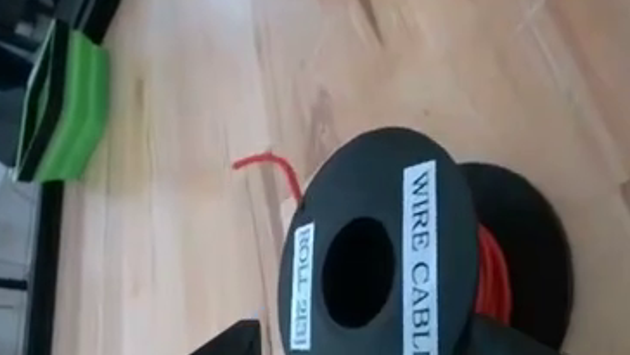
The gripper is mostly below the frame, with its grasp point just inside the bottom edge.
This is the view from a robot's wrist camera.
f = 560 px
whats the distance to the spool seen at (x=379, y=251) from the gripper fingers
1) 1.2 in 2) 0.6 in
1) 1.2 in
